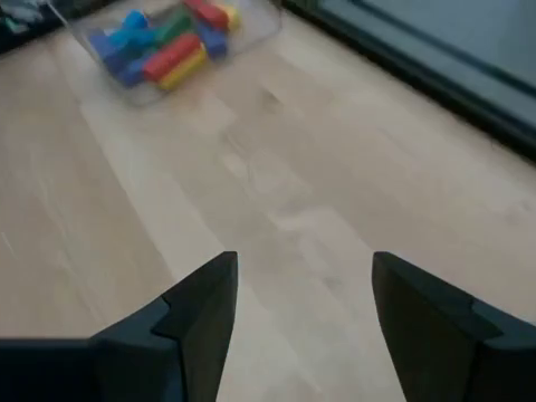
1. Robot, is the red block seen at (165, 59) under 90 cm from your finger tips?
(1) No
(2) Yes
2
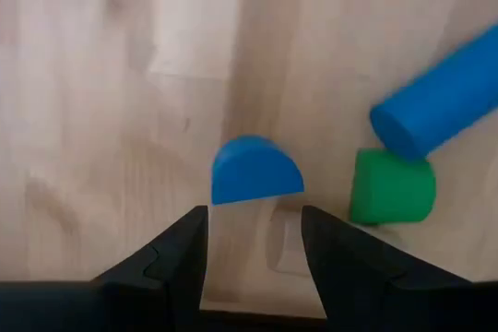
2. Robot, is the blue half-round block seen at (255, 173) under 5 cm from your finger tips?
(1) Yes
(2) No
1
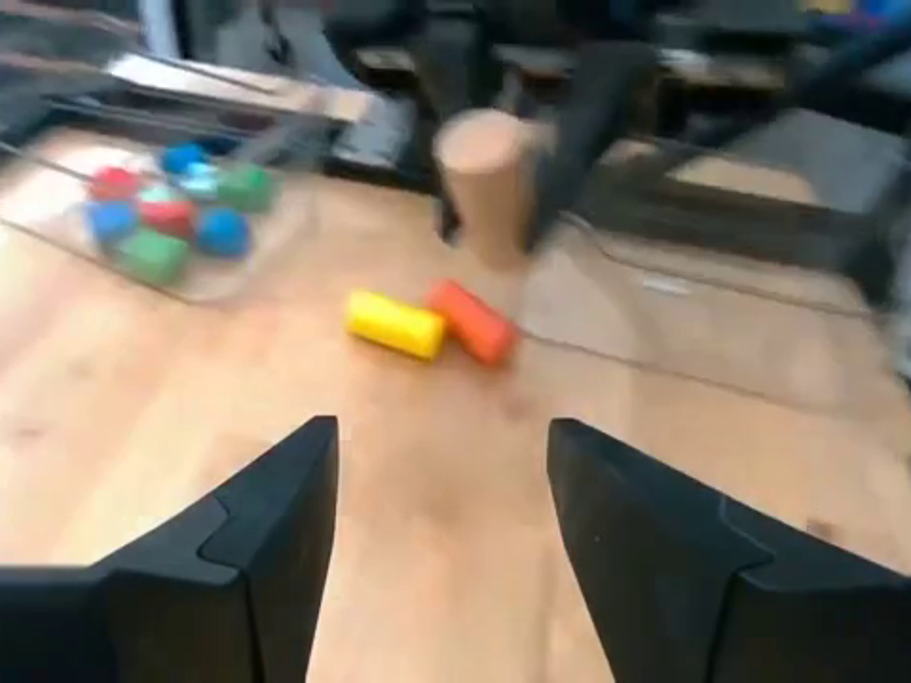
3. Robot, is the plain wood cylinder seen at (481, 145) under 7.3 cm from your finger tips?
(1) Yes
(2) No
2
